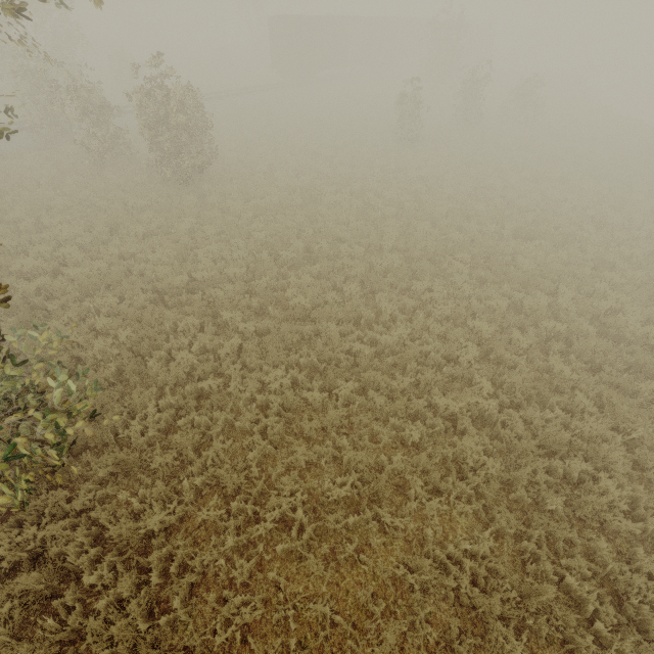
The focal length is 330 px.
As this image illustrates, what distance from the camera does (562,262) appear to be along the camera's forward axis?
450 inches

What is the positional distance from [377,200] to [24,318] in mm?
12725

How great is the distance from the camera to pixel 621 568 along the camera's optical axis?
504cm

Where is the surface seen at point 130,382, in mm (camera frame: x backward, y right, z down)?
(-7633, -4592, 1300)

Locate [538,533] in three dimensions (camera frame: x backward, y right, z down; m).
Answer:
(-5.44, 3.51, 3.44)

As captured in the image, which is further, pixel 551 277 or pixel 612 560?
pixel 551 277

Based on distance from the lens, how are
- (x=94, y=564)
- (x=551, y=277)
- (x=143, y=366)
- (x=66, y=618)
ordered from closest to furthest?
(x=66, y=618)
(x=94, y=564)
(x=143, y=366)
(x=551, y=277)

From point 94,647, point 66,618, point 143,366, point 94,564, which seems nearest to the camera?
point 94,647

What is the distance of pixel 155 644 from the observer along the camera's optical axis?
14.7 ft

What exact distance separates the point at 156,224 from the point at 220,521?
35.8ft

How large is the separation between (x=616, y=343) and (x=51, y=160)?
2539 centimetres

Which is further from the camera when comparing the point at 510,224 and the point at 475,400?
the point at 510,224

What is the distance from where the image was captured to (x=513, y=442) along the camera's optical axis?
6.30m

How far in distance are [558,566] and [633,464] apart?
9.70 ft

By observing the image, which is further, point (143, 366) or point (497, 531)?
point (143, 366)

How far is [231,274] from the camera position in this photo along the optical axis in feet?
32.5

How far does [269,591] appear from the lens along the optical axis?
5.01 metres

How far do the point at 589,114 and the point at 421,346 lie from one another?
33.1m

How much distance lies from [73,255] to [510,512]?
44.1 feet

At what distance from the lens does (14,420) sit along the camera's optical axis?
13.6 feet

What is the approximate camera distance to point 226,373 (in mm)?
7543

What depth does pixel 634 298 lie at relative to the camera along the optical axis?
33.0 ft
